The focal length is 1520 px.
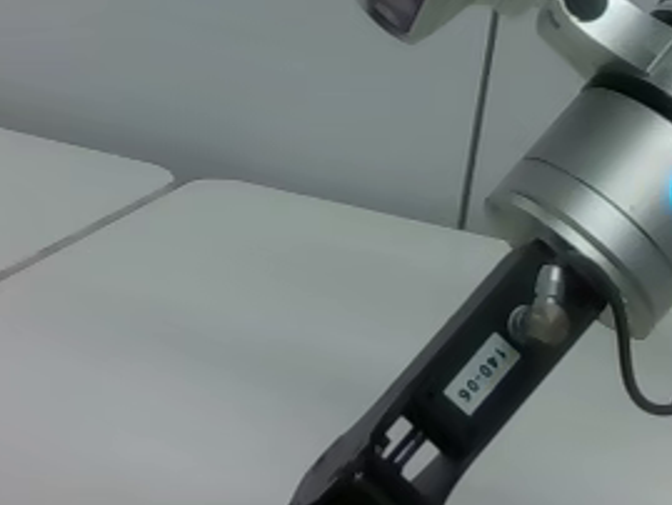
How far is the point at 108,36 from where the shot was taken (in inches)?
36.82

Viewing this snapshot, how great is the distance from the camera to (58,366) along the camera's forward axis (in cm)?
61.9

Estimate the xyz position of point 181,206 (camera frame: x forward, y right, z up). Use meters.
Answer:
(0.848, -0.087, 0.026)

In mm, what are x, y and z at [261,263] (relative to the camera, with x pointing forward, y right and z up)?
(774, -38, -6)

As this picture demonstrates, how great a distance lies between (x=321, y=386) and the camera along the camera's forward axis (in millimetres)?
637

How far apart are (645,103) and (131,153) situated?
574mm

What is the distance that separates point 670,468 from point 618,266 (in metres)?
0.229

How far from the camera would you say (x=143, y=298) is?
70.5cm

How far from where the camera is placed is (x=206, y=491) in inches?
21.19

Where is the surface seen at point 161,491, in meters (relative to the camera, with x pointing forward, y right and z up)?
(0.534, -0.060, -0.082)

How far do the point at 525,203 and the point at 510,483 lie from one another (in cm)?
19.2

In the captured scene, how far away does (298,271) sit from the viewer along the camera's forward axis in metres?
0.769

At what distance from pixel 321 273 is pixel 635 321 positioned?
370mm

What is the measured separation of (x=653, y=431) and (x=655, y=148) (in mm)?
254

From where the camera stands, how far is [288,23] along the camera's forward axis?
90.2 cm

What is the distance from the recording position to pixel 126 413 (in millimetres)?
588

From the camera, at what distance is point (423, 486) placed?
388 mm

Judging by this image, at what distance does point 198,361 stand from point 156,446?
83 millimetres
